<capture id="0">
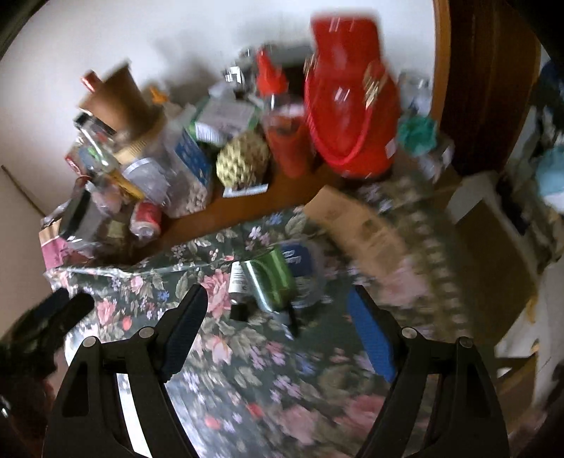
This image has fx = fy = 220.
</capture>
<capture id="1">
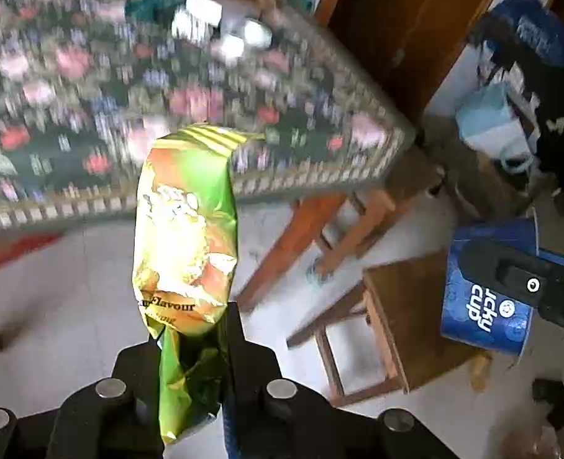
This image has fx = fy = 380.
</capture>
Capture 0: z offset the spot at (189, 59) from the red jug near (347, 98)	17.9 cm.
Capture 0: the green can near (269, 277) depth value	19.3 cm.
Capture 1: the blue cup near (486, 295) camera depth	14.1 cm.
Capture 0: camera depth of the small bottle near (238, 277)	22.5 cm.
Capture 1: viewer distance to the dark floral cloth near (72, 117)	31.1 cm.
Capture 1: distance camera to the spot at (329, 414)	7.5 cm.
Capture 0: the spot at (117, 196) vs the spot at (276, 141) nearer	The spot at (276, 141).
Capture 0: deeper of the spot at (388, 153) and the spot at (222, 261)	The spot at (222, 261).
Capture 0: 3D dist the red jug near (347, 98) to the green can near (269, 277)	18.2 cm.
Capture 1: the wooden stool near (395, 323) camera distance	67.7 cm.
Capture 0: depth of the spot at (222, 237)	27.2 cm.
